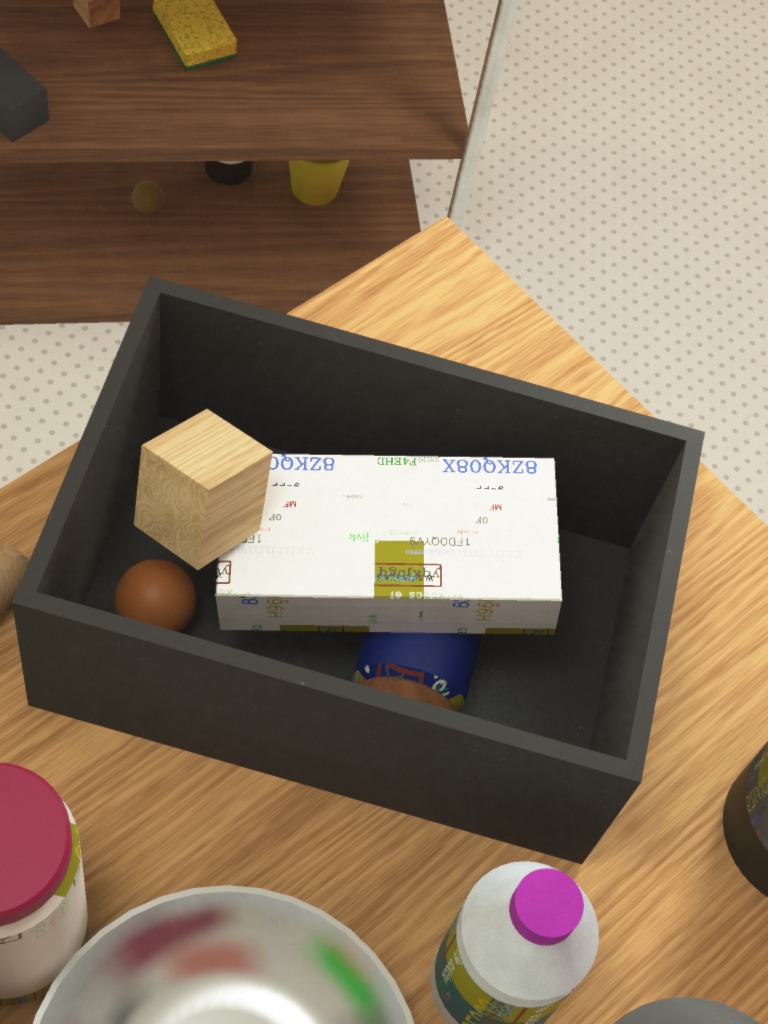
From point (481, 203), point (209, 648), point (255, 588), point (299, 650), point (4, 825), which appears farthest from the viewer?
point (481, 203)

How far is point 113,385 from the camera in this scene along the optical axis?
32.54 inches

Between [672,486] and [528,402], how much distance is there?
8.6cm

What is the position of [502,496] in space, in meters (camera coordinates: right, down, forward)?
(0.060, -0.008, 0.842)

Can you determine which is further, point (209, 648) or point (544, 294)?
point (544, 294)

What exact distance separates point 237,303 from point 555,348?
24.3cm

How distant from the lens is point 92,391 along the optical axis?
1.91m

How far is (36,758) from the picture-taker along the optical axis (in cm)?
85.0

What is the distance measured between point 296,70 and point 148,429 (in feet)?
3.16

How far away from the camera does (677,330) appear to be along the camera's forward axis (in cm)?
206.1

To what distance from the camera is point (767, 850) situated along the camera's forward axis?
831mm

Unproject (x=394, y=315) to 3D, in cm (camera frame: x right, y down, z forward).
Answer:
(0.6, -12.1, 102.0)

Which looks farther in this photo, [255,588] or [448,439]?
[448,439]

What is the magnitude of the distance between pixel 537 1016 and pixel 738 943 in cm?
14.3

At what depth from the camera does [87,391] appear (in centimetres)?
191.0

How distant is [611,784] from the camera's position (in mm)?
765

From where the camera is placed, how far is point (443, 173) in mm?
2143
